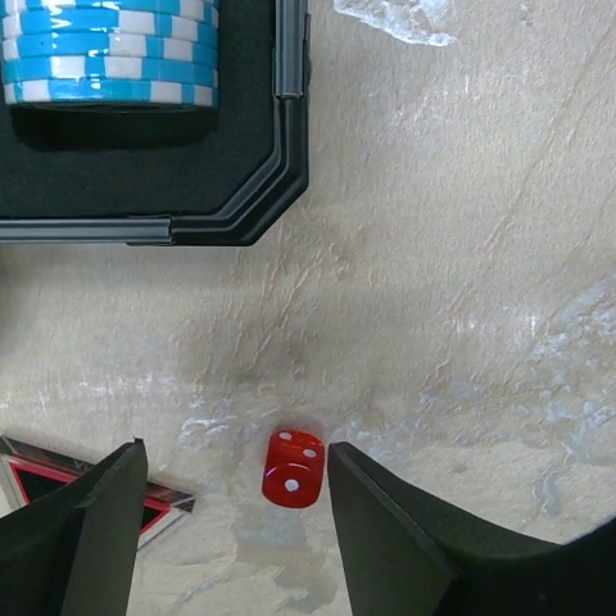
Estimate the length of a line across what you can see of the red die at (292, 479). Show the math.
Physical span ≈ 2.3 cm
Opposite edges: (288, 507), (300, 431)
Apparent span = √((300 − 288)² + (507 − 431)²) = 77 px
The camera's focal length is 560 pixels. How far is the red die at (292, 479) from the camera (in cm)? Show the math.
Depth = focal length × physical span ÷ apparent span = 560 × 2.3 ÷ 77 = 16.7 cm
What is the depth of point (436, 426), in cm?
17.4
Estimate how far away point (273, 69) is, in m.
0.100
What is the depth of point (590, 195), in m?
0.149
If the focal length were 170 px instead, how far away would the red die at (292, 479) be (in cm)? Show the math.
Depth = focal length × physical span ÷ apparent span = 170 × 2.3 ÷ 77 = 5.1 cm
